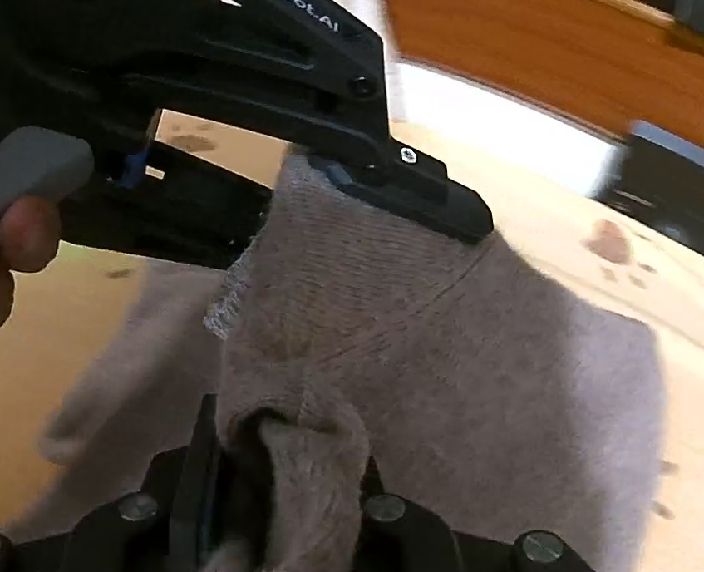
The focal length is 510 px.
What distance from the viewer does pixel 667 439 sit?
23.1cm

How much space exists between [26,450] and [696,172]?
17.76 inches

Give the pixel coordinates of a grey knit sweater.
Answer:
(503, 348)

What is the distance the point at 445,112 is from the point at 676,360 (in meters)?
0.295

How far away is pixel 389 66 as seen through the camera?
43.3cm

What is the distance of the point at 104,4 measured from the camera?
8.0 cm

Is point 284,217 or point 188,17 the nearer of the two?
point 188,17

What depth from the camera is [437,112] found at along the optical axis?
456mm

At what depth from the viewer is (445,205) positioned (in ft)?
0.488

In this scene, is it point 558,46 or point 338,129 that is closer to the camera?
point 338,129

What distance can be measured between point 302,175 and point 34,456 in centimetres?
16.4

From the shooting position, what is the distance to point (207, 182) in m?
0.149

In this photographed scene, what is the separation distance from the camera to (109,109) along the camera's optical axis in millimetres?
96

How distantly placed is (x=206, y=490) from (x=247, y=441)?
0.055 feet

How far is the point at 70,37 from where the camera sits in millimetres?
82

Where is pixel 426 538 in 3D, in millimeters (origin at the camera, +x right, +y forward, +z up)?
(13, 75, -40)

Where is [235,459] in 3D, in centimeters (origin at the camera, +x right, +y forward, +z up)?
(-2.2, 9.7, -3.5)

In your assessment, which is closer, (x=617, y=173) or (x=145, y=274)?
(x=145, y=274)
